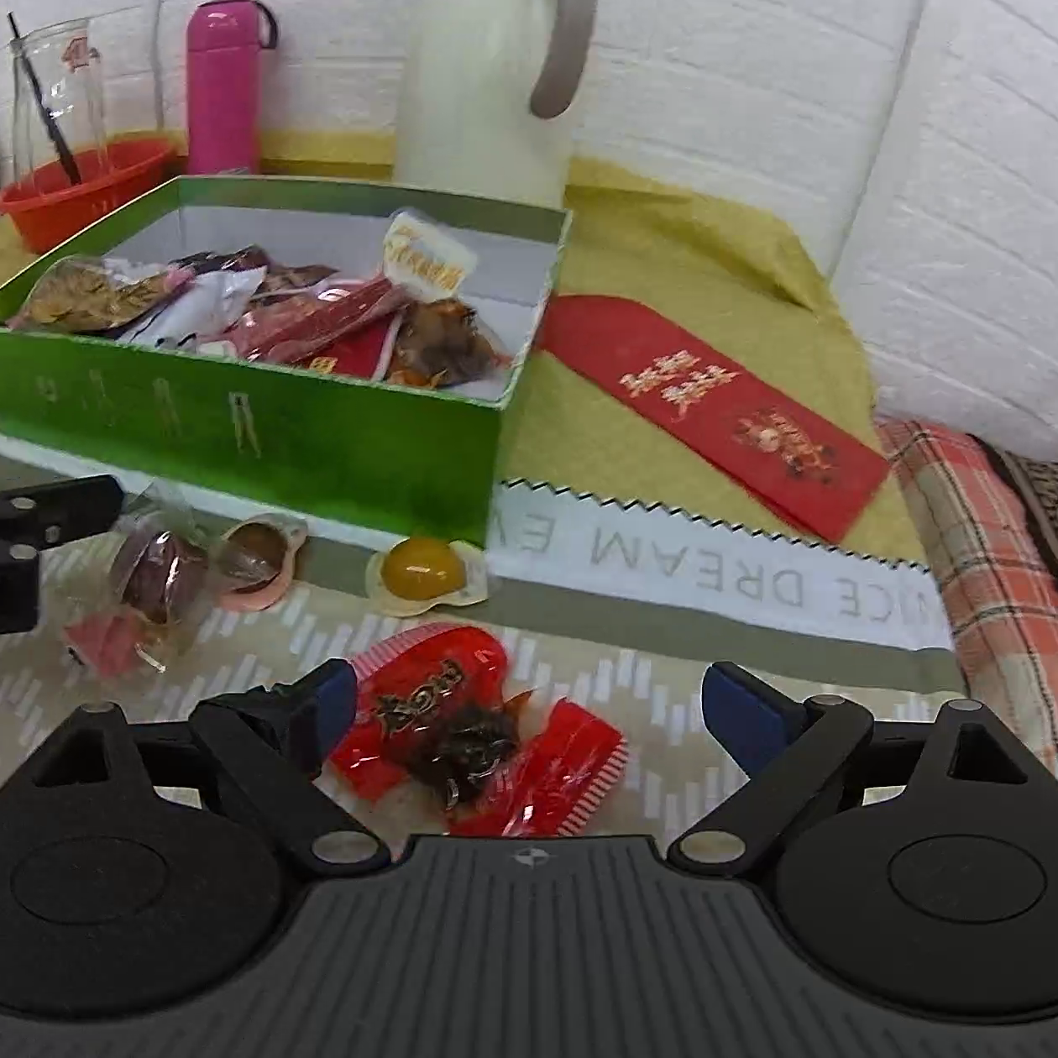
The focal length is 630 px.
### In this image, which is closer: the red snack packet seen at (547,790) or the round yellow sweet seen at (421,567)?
The red snack packet is closer.

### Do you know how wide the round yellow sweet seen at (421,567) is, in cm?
It measures about 3 centimeters.

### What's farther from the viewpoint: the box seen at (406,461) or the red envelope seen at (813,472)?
The red envelope, it's more distant.

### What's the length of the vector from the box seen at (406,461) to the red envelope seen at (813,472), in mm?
Somewhere around 209 millimeters.

